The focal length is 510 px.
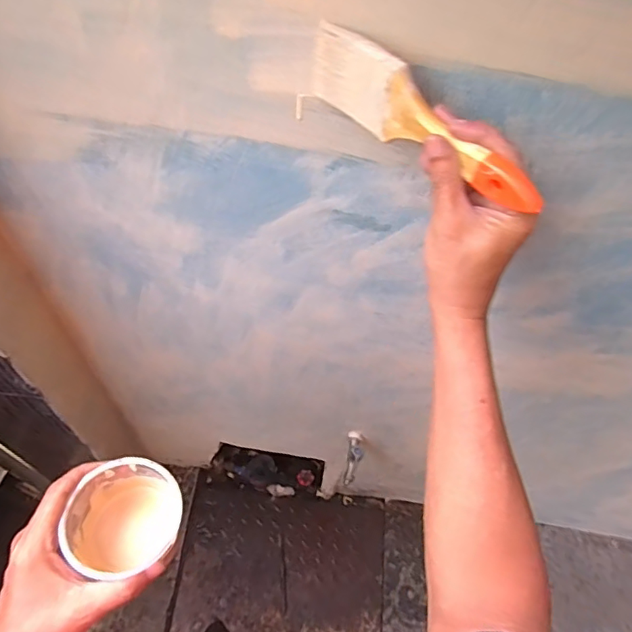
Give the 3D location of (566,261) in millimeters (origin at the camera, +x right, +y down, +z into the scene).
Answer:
(272, -59, 553)

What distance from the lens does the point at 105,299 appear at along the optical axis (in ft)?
2.502

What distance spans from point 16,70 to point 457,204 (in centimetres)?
40.0

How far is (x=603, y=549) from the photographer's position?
1.416m

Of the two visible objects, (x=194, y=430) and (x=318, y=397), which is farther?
(x=194, y=430)

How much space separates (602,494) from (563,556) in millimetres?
429

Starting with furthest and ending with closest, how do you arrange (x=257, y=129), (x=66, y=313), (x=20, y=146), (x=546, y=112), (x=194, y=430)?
(x=194, y=430) → (x=66, y=313) → (x=20, y=146) → (x=257, y=129) → (x=546, y=112)

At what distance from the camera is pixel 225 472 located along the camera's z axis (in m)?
1.514

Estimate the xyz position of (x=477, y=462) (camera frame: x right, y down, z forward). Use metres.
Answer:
(0.117, 0.106, 0.370)

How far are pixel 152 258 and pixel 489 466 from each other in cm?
48.6

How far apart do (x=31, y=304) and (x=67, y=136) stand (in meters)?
0.322

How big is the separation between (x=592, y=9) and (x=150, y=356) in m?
0.795

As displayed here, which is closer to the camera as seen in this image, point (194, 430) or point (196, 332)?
point (196, 332)

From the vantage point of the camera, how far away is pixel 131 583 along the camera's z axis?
14.82 inches

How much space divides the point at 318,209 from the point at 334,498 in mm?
1126

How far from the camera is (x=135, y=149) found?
512 millimetres

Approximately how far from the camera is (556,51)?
1.226 ft

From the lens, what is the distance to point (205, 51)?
0.413m

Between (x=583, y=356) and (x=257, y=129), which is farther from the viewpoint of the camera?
(x=583, y=356)

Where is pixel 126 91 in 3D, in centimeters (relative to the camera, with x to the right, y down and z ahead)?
(-16.8, -19.9, 45.3)

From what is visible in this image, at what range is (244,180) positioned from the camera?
1.727 feet

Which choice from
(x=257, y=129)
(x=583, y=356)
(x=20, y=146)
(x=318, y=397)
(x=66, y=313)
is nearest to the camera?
(x=257, y=129)

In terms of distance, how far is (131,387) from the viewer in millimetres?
1030
